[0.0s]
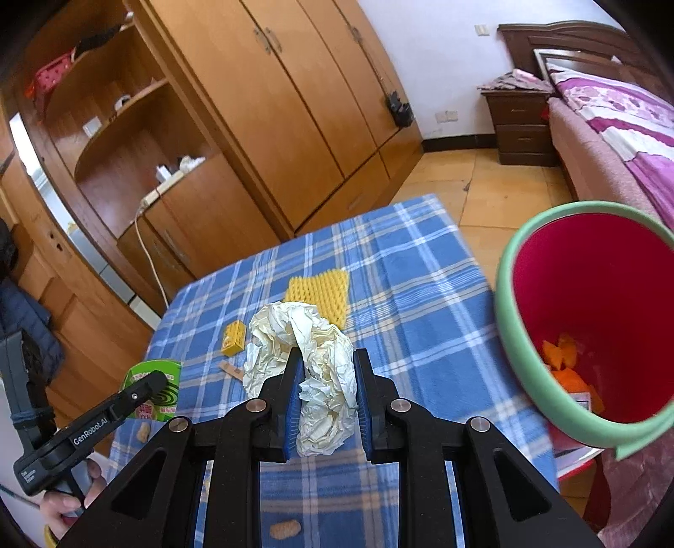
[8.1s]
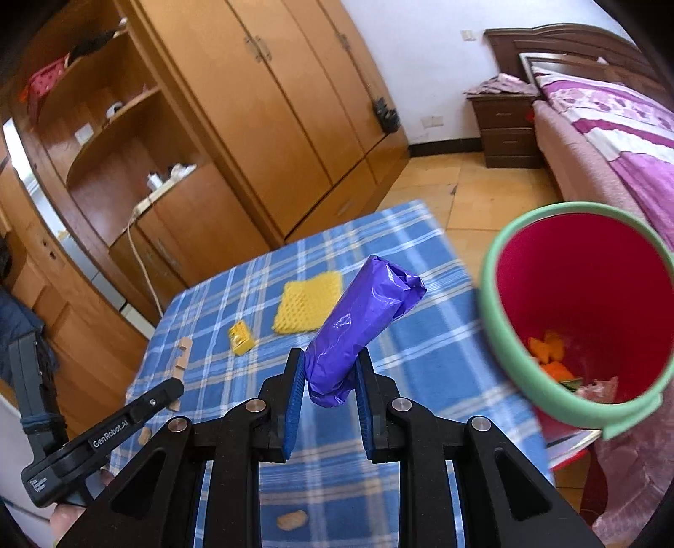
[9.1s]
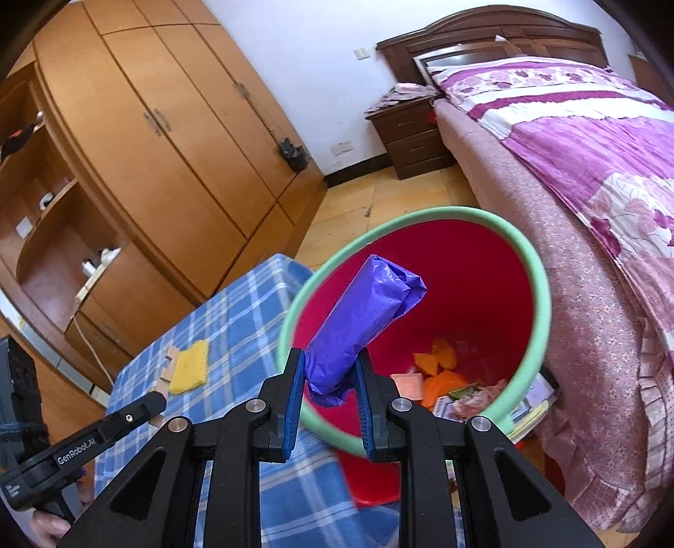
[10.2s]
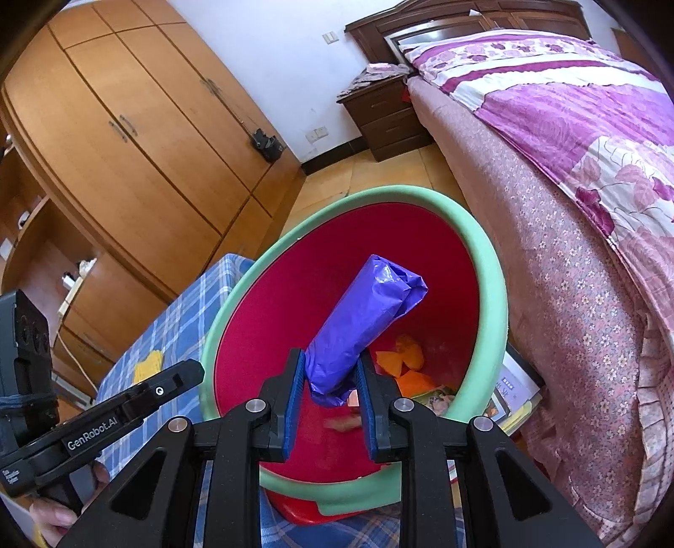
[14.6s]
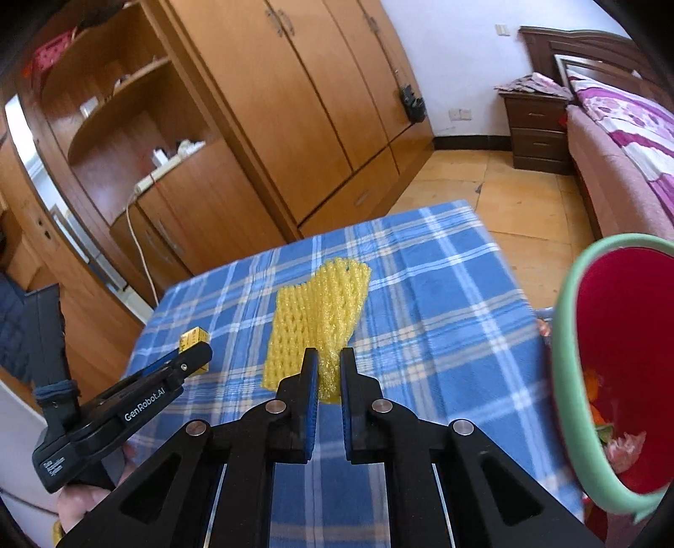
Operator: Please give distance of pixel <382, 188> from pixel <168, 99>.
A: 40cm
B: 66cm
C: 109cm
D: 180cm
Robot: C
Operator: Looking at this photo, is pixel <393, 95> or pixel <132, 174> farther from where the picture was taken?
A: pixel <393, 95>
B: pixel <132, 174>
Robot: A
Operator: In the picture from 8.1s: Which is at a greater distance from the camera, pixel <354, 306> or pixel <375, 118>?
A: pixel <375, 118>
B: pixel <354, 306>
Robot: A
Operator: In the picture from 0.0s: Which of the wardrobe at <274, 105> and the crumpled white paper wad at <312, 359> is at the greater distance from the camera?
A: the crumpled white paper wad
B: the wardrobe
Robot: B
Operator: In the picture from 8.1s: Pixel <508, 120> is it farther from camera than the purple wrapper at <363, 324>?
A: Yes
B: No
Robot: A
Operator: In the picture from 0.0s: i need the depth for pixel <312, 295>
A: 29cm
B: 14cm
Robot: A
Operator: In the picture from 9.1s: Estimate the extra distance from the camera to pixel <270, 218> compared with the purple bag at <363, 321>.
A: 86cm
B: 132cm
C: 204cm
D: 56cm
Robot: B
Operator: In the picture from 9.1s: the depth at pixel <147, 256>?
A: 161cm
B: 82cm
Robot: B
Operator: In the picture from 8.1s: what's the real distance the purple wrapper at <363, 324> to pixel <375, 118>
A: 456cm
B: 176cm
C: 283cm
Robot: B
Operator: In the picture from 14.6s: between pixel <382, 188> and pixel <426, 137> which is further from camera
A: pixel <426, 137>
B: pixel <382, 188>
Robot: A
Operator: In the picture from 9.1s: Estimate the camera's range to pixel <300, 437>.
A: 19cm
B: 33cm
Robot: A
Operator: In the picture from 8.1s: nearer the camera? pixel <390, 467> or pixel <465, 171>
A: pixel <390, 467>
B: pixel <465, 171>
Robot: A
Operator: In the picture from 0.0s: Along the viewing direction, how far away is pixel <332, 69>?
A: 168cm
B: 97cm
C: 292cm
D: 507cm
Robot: B
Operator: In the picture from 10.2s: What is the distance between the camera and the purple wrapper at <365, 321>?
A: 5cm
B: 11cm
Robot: B
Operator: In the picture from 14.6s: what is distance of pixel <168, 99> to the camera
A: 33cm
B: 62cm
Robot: B
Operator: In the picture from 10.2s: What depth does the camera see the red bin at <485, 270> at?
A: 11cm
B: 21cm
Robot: A
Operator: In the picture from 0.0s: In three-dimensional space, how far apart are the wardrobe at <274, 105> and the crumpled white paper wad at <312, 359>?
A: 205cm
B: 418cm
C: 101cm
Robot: C
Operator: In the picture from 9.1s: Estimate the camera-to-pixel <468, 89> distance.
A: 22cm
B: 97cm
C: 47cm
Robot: B
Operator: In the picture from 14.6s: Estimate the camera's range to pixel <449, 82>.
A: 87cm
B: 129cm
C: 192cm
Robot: B
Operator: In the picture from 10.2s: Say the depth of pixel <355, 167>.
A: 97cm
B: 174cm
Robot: B
